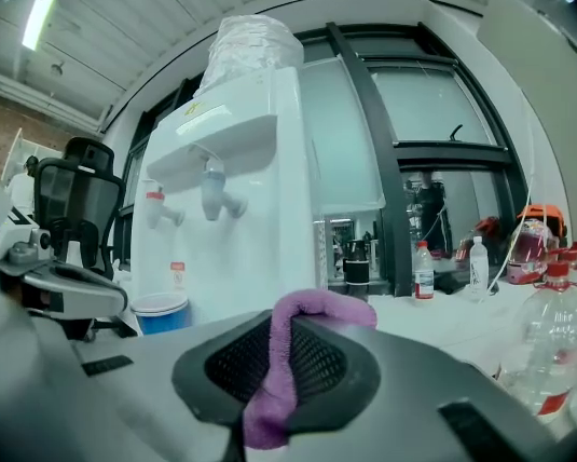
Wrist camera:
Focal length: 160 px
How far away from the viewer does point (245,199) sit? roughly 18.6cm
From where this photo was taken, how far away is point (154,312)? roughly 13.4cm
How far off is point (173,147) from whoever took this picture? roughly 19.1cm
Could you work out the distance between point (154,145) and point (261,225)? roughly 24.9cm
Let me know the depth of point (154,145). roughly 21.3cm
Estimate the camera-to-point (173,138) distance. roughly 19.5cm
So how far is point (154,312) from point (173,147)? roughly 21.9cm
